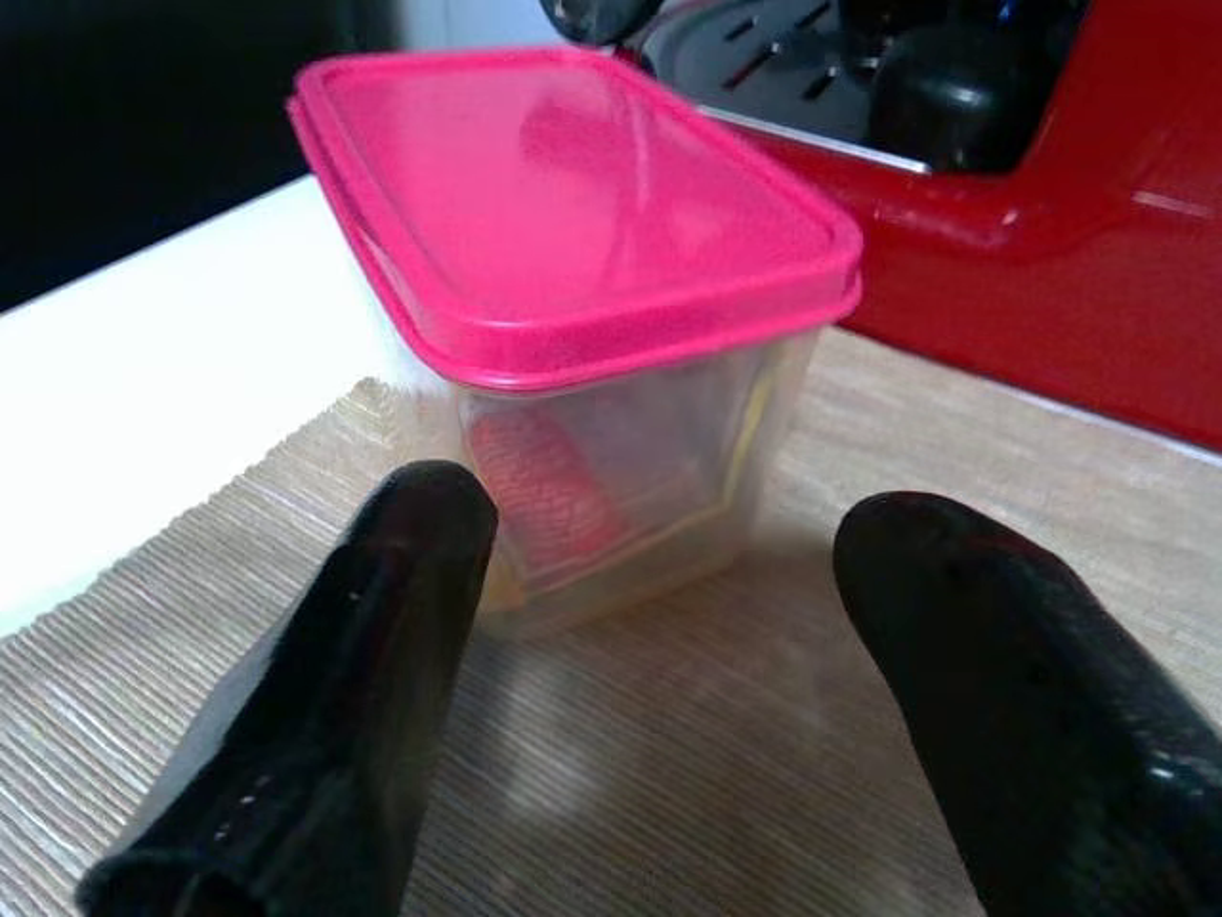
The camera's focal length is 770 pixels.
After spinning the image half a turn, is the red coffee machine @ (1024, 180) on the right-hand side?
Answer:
No.
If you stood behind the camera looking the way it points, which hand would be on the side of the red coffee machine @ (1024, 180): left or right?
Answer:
Right.
